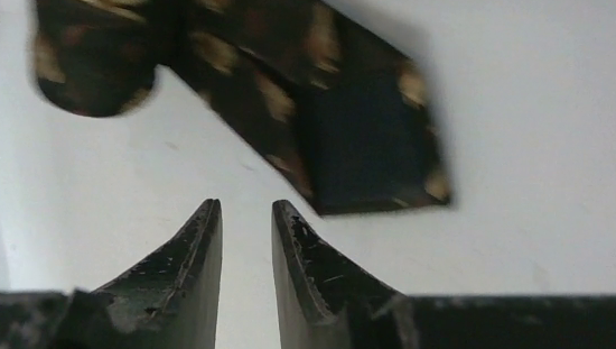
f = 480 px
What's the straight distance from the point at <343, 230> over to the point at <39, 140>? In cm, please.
Approximately 25.7 centimeters.
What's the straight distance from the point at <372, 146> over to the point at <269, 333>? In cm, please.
Approximately 13.4 centimeters.
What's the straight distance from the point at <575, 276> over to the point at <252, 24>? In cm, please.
Approximately 15.2 centimeters.
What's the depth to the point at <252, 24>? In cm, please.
Approximately 20.1 centimeters.
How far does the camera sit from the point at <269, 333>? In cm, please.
About 26.9 centimeters from the camera.
